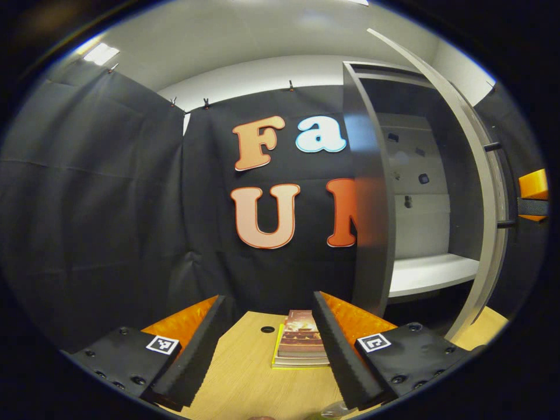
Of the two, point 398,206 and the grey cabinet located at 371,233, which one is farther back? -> point 398,206
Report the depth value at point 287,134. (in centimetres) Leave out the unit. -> 82
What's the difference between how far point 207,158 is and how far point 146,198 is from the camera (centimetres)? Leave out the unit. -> 24
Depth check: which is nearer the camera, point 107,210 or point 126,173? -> point 107,210
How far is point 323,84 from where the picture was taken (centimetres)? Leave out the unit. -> 88
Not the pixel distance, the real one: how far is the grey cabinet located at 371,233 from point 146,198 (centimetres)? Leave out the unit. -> 82
